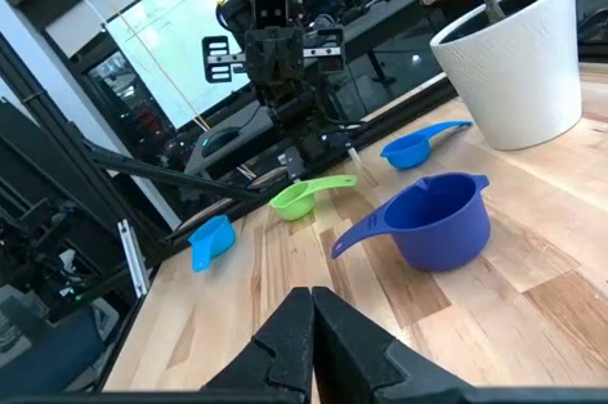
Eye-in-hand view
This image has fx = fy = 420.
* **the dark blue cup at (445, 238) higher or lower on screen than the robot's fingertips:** higher
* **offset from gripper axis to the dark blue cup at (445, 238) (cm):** right 12.7 and down 6.7
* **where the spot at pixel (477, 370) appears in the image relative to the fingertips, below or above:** below
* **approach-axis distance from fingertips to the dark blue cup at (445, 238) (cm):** 21.8
